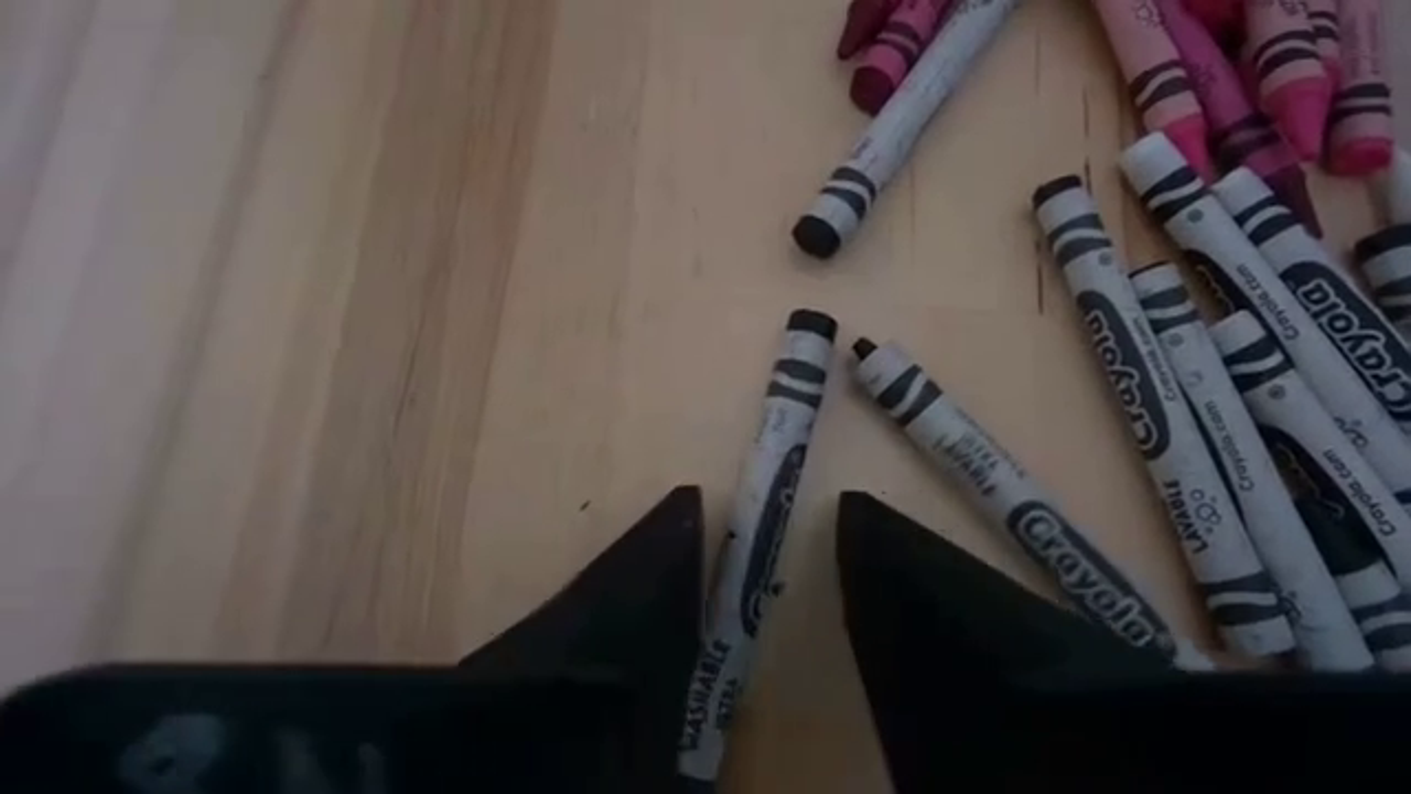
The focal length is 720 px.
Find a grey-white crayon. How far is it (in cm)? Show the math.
Location: (1242, 598)
Endpoints: (1045, 184), (1268, 654)
Span in pixels = √((1268 - 1045)² + (654 - 184)²) = 520 px
Real span ≈ 8.0 cm
Depth = focal length · real span / span in pixels = 720 · 8.0 / 520 = 11.1 cm
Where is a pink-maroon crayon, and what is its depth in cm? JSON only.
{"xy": [1359, 117], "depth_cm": 12.6}
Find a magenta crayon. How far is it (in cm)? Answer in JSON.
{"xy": [1149, 58], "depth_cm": 12.7}
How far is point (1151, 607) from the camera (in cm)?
10.4
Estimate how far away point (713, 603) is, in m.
0.106
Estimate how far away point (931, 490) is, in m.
0.113
